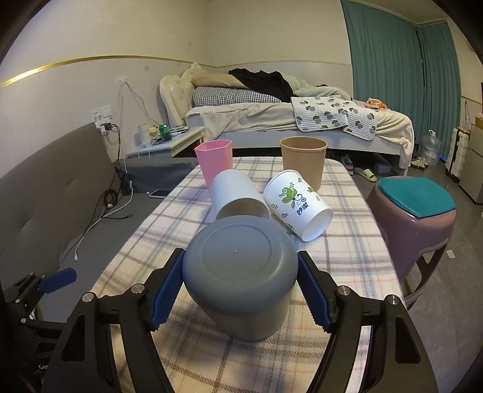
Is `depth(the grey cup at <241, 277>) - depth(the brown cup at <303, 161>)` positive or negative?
Negative.
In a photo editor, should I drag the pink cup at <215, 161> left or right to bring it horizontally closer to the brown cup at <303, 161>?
Right.
